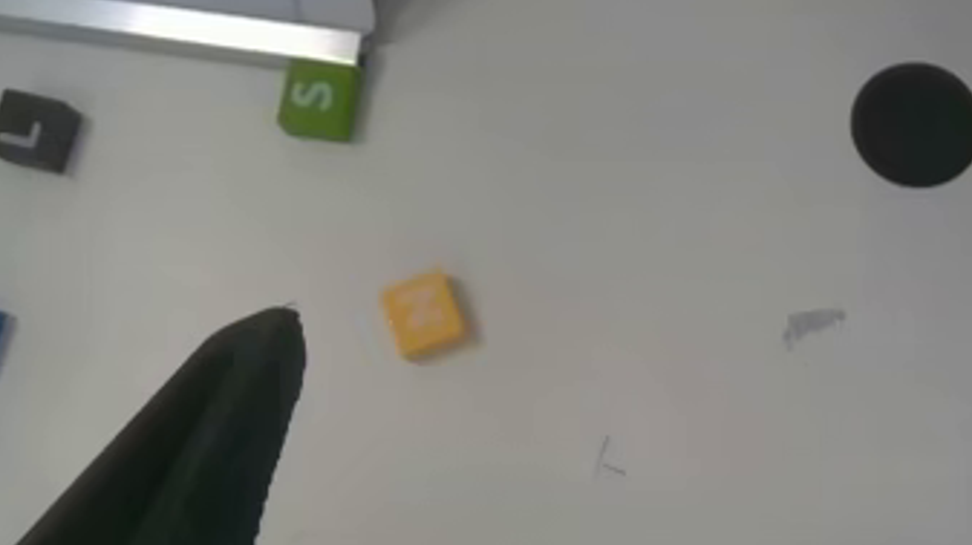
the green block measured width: 32 millimeters
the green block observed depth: 409 millimeters
